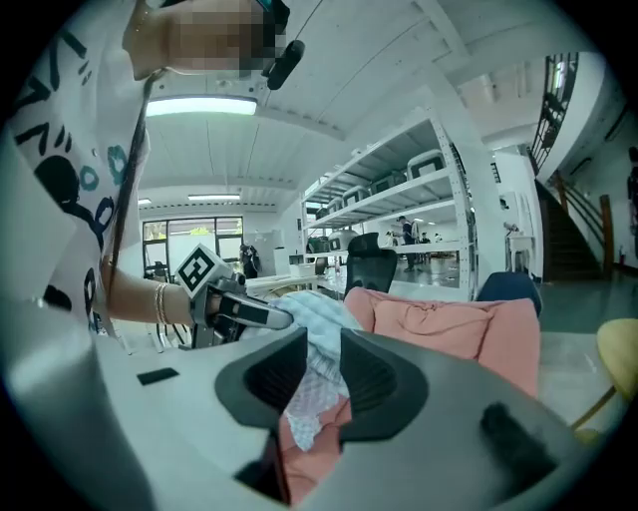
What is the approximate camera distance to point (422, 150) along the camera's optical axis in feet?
3.331

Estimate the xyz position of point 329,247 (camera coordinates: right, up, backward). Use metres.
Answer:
(0.097, 0.128, -1.986)

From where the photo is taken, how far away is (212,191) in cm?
323.4

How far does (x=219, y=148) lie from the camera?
6.114 ft

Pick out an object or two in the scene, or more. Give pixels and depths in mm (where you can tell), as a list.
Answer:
- cloth [314, 314]
- pink armchair [449, 319]: 342 mm

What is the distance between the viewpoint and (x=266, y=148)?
2.171 metres

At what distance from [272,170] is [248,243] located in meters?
2.608

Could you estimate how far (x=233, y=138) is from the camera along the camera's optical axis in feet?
5.731

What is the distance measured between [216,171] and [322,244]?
2703 millimetres

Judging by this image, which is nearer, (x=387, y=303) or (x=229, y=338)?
(x=229, y=338)

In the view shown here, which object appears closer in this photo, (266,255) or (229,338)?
(229,338)

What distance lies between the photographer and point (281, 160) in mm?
2600

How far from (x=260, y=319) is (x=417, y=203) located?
1621mm

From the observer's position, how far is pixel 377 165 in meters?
1.315

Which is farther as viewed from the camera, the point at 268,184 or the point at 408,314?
the point at 268,184

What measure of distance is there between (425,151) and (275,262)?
4694 mm

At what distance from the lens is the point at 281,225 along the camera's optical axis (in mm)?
5232

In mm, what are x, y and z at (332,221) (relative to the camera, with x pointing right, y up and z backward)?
(127, 439, -1818)
